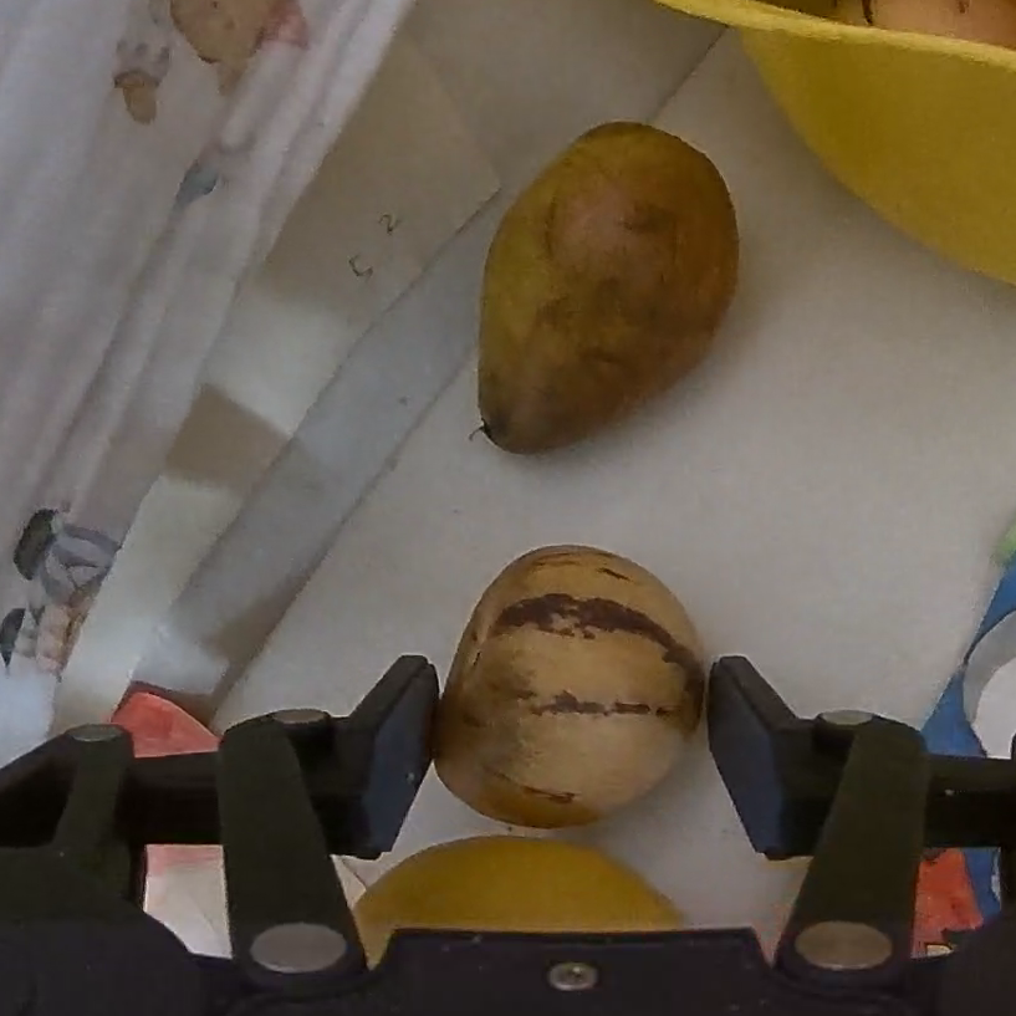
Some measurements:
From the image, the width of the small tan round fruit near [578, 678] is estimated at 37 millimetres.
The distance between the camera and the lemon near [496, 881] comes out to 123 millimetres.
